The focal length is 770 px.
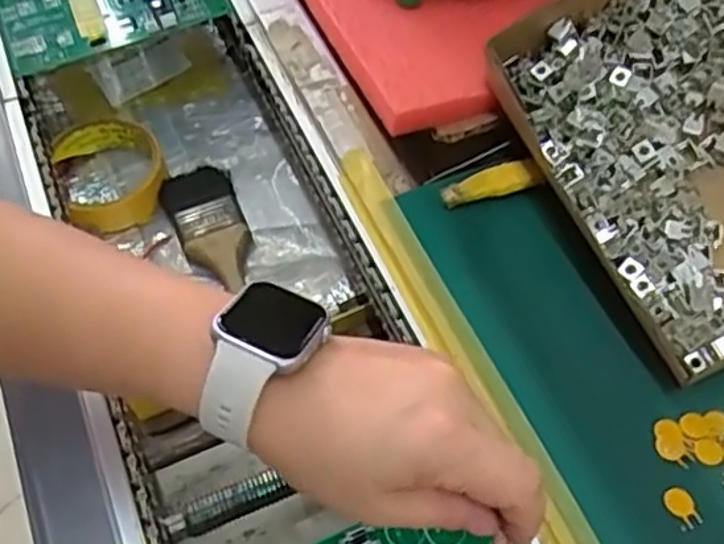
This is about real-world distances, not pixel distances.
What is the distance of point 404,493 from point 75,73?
1.682 ft

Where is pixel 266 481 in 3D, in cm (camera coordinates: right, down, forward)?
(-5.6, 12.2, 44.9)

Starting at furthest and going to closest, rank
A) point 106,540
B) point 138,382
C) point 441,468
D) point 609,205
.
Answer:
point 609,205 > point 106,540 > point 138,382 > point 441,468

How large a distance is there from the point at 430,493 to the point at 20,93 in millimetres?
405

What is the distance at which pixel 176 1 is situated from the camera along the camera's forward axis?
56.4 cm

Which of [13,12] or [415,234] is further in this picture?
[13,12]

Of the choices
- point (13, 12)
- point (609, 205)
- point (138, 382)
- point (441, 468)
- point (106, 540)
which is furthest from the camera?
point (13, 12)

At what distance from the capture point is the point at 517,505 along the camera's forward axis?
10.97 inches

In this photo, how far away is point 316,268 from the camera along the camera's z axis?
53.4 cm

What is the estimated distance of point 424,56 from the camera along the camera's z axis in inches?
18.68

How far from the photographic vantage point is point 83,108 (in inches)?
25.65

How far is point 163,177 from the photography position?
0.572m

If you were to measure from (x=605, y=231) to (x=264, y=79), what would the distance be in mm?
254

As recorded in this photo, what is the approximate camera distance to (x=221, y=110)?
0.617 meters

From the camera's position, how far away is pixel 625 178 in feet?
1.387

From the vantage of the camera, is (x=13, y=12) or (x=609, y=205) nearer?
(x=609, y=205)

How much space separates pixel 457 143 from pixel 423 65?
51mm

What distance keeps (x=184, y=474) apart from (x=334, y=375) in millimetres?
245

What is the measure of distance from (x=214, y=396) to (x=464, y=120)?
0.859 ft

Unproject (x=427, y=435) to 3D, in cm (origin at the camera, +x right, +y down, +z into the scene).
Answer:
(2.3, 5.6, 26.8)

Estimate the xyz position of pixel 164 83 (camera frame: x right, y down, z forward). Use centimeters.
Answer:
(-16.0, -15.3, 62.8)

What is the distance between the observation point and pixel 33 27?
0.556 meters

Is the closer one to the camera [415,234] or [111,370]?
[111,370]
